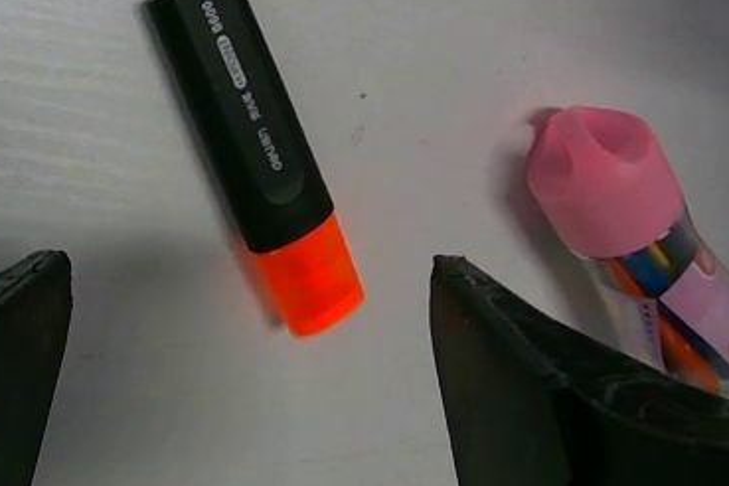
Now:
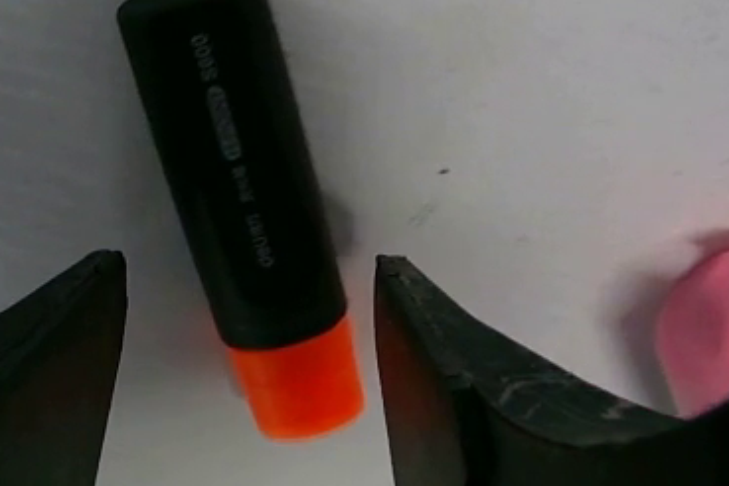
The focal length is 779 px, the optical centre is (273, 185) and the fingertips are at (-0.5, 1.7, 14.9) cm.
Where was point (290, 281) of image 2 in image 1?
[295, 182]
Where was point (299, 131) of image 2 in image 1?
[276, 70]
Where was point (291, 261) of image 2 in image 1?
[293, 166]
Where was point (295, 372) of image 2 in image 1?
[309, 264]
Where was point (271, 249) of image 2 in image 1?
[278, 156]
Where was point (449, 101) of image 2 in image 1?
[353, 43]
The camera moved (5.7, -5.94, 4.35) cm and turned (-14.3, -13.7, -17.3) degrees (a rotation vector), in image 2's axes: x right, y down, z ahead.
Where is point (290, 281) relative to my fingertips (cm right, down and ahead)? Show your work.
In image 1: (295, 182)
Lens distortion: small
Without the rotation = (295, 182) rotated by (14.3, 13.7, 17.3) degrees = (519, 18)
Shift in y = 18 − 281 = -263 px
Pixels from centre = 18 − 185 = -167 px
Depth = (focal length × move down − pixels from centre × move ahead) / shift = (779 × (-5.94) − (-167) × 4.35) / (-263) = (-4627.26 − (-726.45)) / (-263) = -3900.81 / (-263) = 14.8 cm
Right of the camera = (x − centre x) × depth / focal length = (290 − 273) × 14.8 / 779 = 0.3 cm
Down from the camera = (y − centre y) × depth / focal length = (281 − 185) × 14.8 / 779 = 1.8 cm
Offset = (right, down, depth) − fingertips = (0.3, 1.8, 14.8) − (-0.5, 1.7, 14.9) = (0.8, 0.1, -0.1) cm
Is that point where the fingertips would close? yes
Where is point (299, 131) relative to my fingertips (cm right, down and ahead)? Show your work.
In image 1: (276, 70)
Lens distortion: small
Without the rotation = (276, 70) rotated by (14.3, 13.7, 17.3) degrees = (541, -110)
Shift in x = 541 − 299 = 242 px
Pixels from centre = 541 − 273 = 268 px
Depth = (focal length × move right − pixels from centre × move ahead) / shift = (779 × 5.7 − 268 × 4.35) / 242 = (4440.3 − 1165.8) / 242 = 3274.5 / 242 = 13.5 cm
Right of the camera = (x − centre x) × depth / focal length = (299 − 273) × 13.5 / 779 = 0.5 cm
Down from the camera = (y − centre y) × depth / focal length = (131 − 185) × 13.5 / 779 = -0.9 cm
Offset = (right, down, depth) − fingertips = (0.5, -0.9, 13.5) − (-0.5, 1.7, 14.9) = (1.0, -2.6, -1.4) cm
Is that point where the fingertips would close? no
